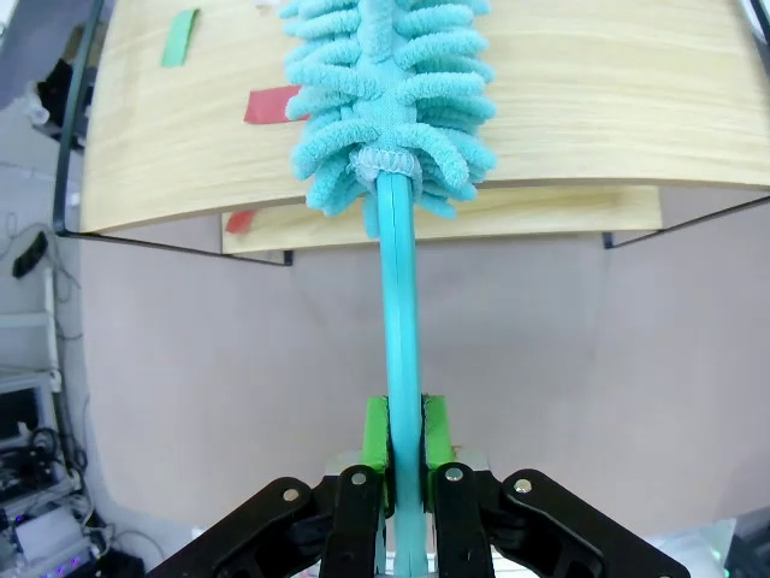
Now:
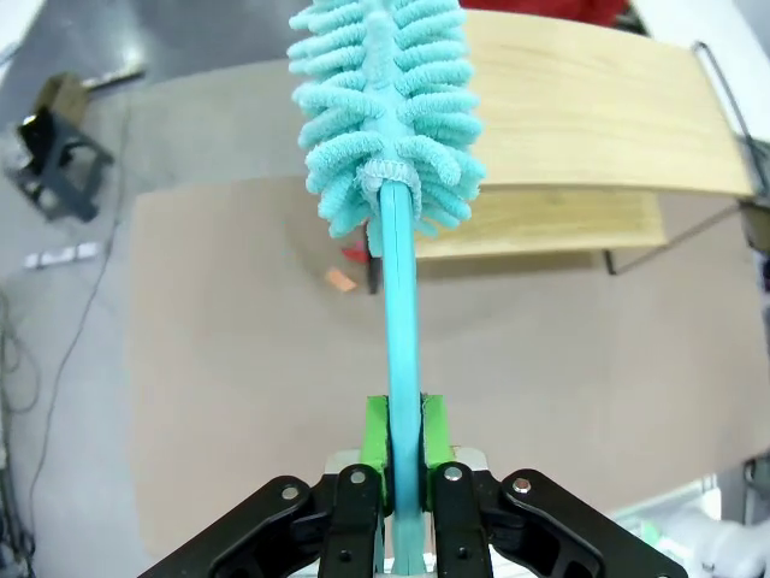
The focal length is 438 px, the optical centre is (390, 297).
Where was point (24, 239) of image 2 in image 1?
hidden
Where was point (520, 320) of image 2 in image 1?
[462, 303]
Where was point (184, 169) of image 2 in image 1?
hidden
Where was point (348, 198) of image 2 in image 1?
moved
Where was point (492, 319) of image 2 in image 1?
[425, 300]
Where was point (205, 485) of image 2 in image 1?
[145, 448]
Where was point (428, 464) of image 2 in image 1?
on the gripper
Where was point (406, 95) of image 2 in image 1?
moved
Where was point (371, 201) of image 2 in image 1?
moved
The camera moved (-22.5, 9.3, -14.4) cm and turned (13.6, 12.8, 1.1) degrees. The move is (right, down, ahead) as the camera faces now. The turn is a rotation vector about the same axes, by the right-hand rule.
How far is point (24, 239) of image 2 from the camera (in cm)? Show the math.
In image 1: hidden, so can't triangulate
Estimated depth ≈ 151.1 cm
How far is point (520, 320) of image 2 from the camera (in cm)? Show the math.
In image 1: (462, 303)
Lens distortion: small
With the camera's turn undone = (462, 303) rotated by (-13.6, -12.8, -1.1) degrees = (365, 409)
Parallax in x = 365 - 520 = -155 px
Pixels from centre = 365 - 390 = -25 px
Depth = (focal length · move right - pixels from centre · move ahead) / parallax = (438 · (-22.5) - (-25) · (-14.4)) / (-155) = (-9855 - 360) / (-155) = -10215 / (-155) = 65.9 cm
